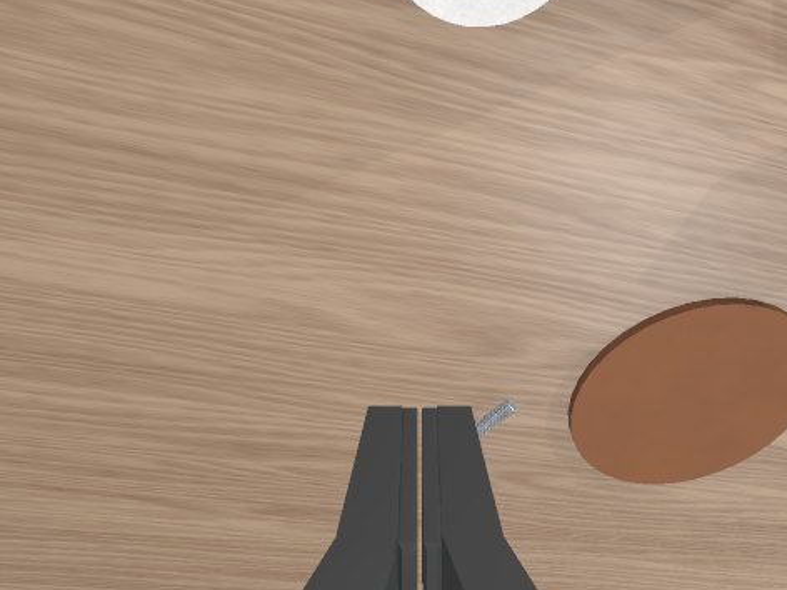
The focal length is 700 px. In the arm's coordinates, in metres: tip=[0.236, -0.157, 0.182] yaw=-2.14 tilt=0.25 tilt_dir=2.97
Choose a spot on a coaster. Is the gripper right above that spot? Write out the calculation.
Coaster: pixel (692, 390)
Spot straight below the gripper: (380, 139)
Offset right in the image ≈ 0.122 m
Offset up in the image ≈ -0.112 m
Image right, in the arm's axes = (cos(yaw), sin(yaw)) = (cos(-2.14), sin(-2.14)) = (-0.539, -0.842)
Image up, in the arm's axes = (-sin(yaw), cos(yaw)) = (0.842, -0.539)
Move = offset right · image right + offset up · image up = 0.122 · (-0.539, -0.842) + (-0.112) · (0.842, -0.539) = (-0.160, -0.042) m
Target = tip + move = (0.236, -0.157) + (-0.160, -0.042) = (0.076, -0.199) m
Distance to move = √((-0.160)² + (-0.042)²) = 0.165 m
Lined up (within 0.02 m)? 0.165 ≥ 0.02, so no
